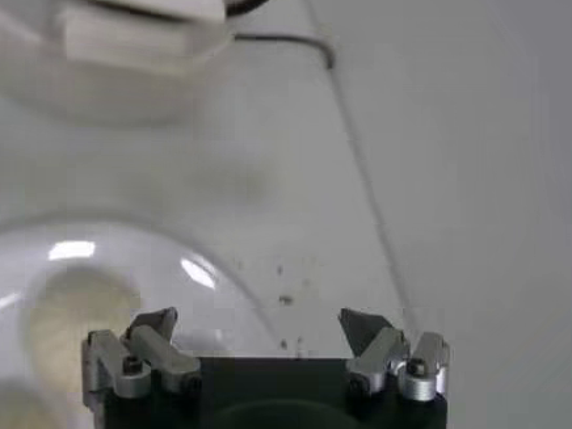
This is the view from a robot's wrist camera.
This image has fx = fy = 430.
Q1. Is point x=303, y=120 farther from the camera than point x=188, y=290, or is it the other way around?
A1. point x=303, y=120

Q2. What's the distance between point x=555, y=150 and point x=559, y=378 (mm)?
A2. 187

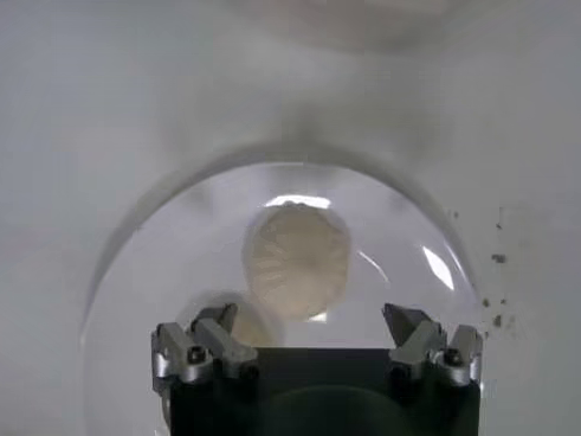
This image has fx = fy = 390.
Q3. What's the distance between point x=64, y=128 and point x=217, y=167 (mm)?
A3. 123

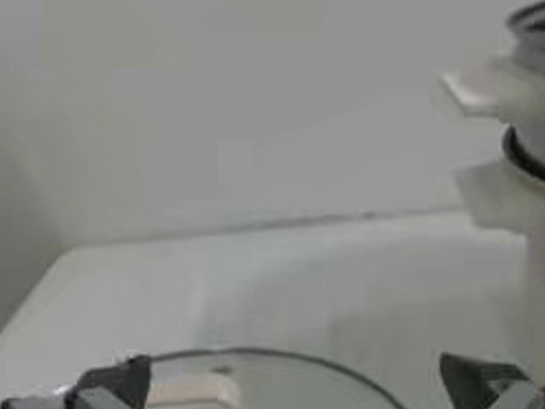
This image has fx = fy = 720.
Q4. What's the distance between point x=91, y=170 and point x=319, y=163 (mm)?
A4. 232

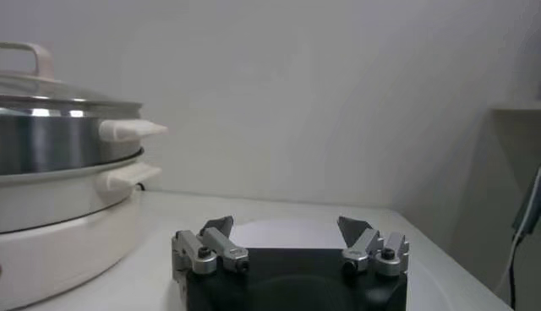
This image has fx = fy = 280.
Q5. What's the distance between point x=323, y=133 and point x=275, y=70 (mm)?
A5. 185

